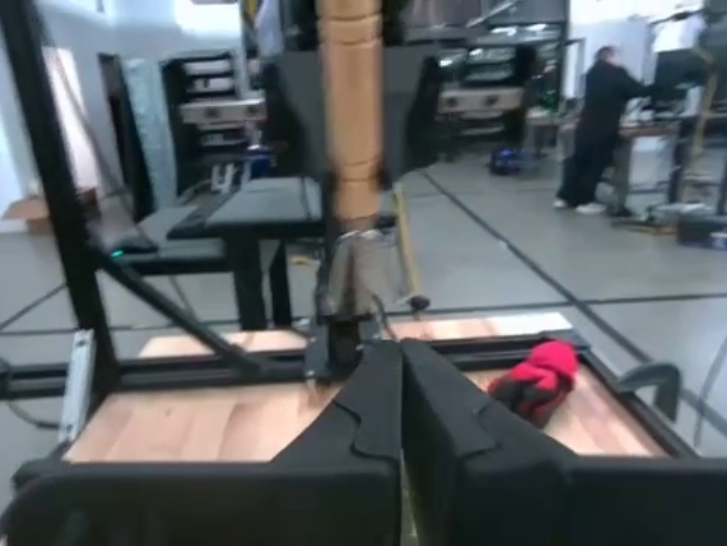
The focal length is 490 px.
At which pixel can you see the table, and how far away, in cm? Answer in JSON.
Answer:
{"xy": [648, 129], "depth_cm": 454.6}

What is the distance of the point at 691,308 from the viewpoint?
2.943 meters

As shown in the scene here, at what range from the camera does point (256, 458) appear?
1.927 ft

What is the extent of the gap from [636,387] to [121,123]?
19.285 ft

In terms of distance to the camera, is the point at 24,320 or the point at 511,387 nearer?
the point at 511,387

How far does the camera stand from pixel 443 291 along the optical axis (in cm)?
332.6

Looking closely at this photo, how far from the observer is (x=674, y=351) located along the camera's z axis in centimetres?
248.9

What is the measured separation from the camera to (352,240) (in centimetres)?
20.2

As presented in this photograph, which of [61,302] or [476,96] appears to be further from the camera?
[61,302]

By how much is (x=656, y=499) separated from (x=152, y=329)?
3145 mm

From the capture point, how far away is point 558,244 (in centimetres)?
415.6

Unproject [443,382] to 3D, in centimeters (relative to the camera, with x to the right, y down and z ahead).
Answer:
(1.3, 1.8, 8.1)

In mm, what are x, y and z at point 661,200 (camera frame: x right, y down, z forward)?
(2936, -710, 4883)

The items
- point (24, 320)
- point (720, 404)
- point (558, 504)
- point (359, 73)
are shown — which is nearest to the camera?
point (558, 504)

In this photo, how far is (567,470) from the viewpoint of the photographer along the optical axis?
41 millimetres

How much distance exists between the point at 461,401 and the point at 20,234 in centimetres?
626.8

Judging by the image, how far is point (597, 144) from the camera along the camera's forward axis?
468.7cm

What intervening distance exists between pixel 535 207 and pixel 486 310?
274.3cm
